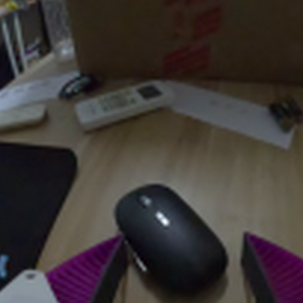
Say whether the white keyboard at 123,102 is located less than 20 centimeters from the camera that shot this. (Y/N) N
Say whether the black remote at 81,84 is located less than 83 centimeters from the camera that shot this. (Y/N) Y
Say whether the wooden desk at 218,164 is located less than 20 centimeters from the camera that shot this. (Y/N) N
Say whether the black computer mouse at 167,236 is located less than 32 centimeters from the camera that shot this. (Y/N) Y
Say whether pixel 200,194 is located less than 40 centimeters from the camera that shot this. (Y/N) Y
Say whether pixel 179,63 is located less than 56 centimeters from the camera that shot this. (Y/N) Y
